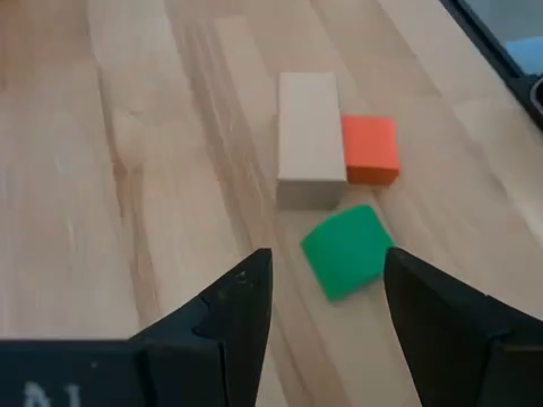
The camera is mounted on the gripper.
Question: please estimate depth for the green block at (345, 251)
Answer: 14.4 cm

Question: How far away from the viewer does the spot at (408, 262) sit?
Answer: 9.2 cm

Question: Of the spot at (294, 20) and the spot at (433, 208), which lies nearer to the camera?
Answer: the spot at (433, 208)

